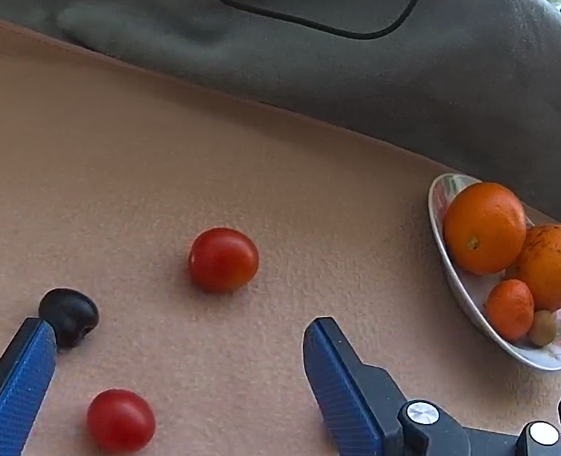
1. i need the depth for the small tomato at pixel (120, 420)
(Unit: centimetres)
About 13.7 cm.
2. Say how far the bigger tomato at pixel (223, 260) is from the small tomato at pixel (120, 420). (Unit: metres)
About 0.087 m.
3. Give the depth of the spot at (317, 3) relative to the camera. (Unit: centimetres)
About 26.2 cm.
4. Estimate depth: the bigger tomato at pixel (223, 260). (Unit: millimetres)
About 202 mm.
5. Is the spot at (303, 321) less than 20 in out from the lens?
Yes.
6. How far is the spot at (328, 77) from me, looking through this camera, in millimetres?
About 288 mm.
